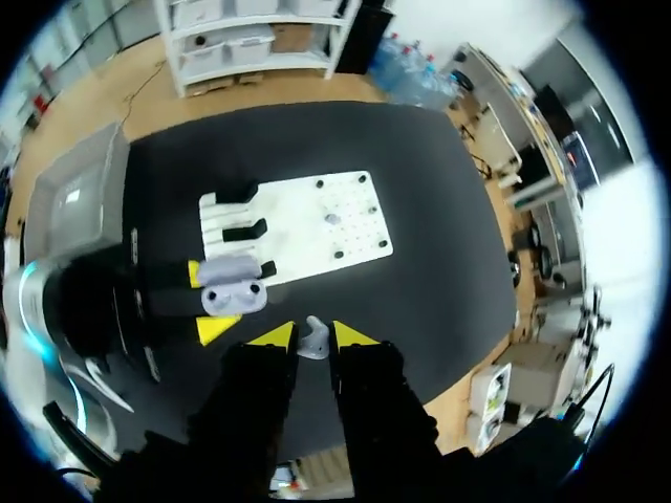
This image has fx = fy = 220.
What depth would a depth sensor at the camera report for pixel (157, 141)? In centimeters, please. 31.9 cm.
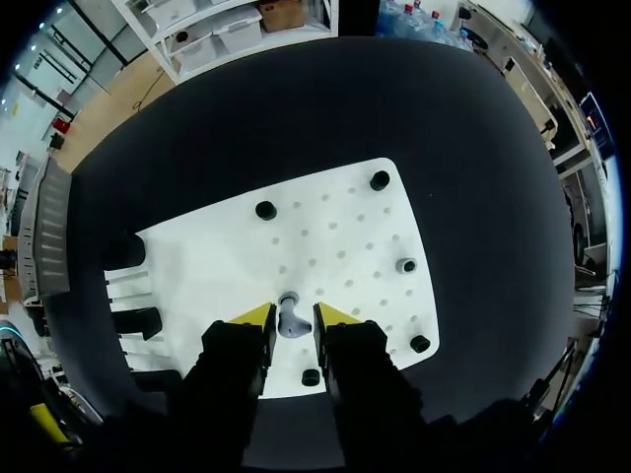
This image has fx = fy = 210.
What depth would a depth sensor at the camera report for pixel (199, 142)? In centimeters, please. 16.4 cm.
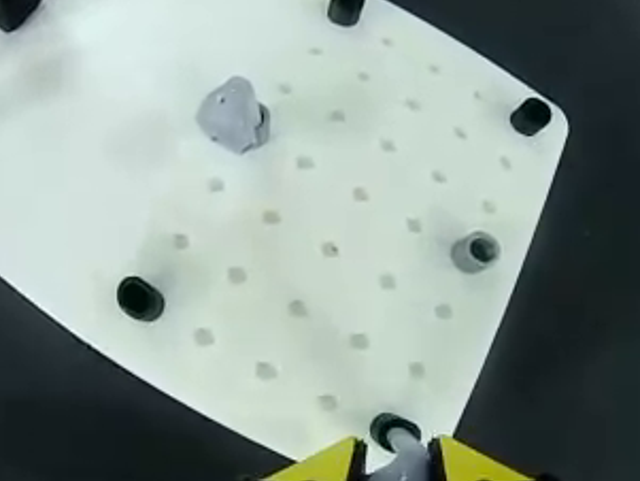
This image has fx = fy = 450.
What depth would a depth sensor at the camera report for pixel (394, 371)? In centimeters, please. 12.9 cm.
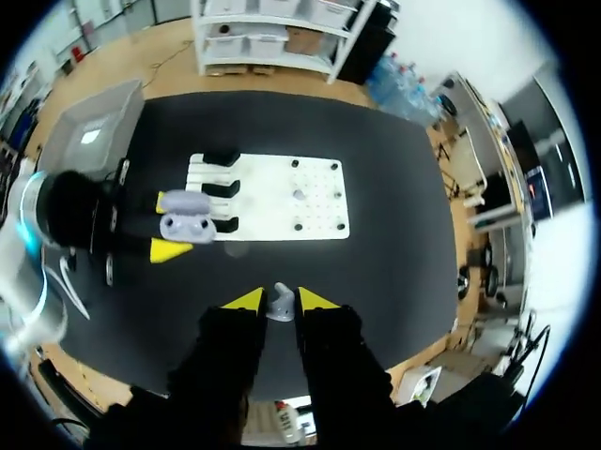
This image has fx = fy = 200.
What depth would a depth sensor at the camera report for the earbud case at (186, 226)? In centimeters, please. 15.2 cm.
